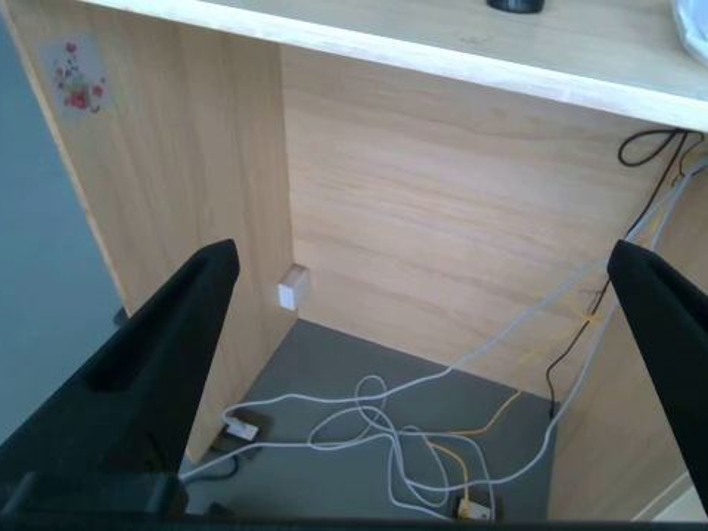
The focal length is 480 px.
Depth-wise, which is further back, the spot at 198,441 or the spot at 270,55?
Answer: The spot at 198,441
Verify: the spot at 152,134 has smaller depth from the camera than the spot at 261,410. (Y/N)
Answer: Y
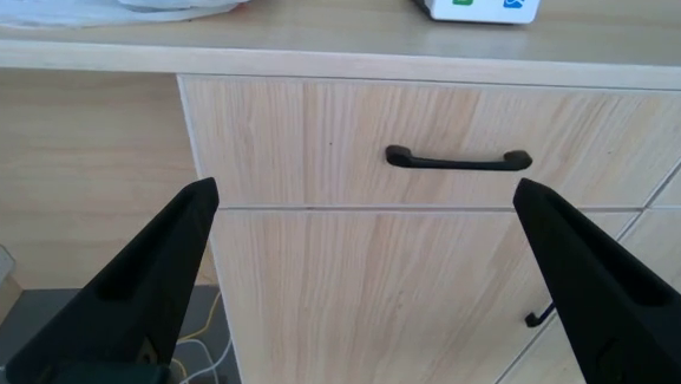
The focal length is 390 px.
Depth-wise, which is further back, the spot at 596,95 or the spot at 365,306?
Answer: The spot at 365,306
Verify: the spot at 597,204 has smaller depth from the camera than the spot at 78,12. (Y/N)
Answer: N
